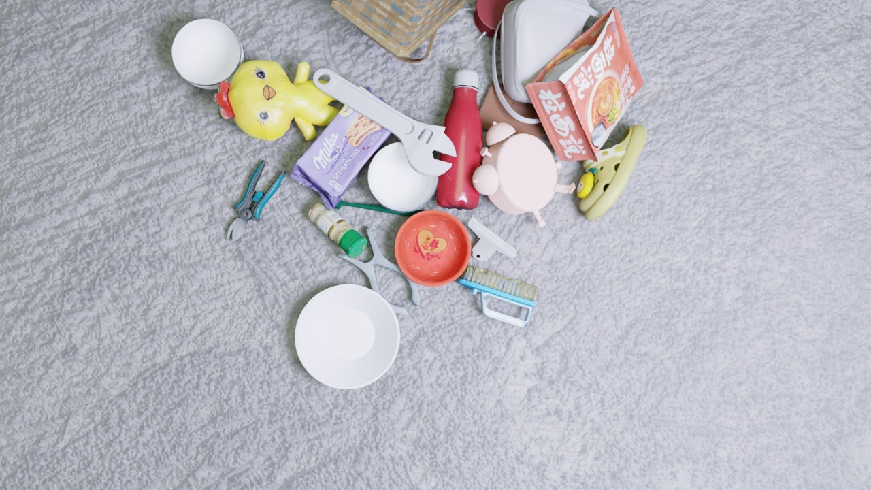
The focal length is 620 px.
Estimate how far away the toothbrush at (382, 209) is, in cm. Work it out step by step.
Edges: (337, 203), (416, 213)
True size parallel to the image plane ≈ 13.9 cm
Size in the image = √((416 - 337)² + (213 - 203)²) = 80 px
Distance = focal length × true size / size in the image = 620 × 13.9 / 80 = 107.7 cm
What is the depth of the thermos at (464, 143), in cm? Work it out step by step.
Edges: (471, 69), (456, 208)
True size parallel to the image plane ≈ 23.9 cm
Size in the image = √((471 - 456)² + (208 - 69)²) = 140 px
Distance = focal length × true size / size in the image = 620 × 23.9 / 140 = 105.8 cm
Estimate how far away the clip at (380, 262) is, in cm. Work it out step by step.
Edges: (342, 253), (401, 314)
True size parallel to the image plane ≈ 14.6 cm
Size in the image = √((401 - 342)² + (314 - 253)²) = 85 px
Distance = focal length × true size / size in the image = 620 × 14.6 / 85 = 106.5 cm
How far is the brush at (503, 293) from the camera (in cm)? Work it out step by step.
Edges: (457, 280), (535, 305)
True size parallel to the image plane ≈ 14.0 cm
Size in the image = √((535 - 457)² + (305 - 280)²) = 82 px
Distance = focal length × true size / size in the image = 620 × 14.0 / 82 = 105.9 cm
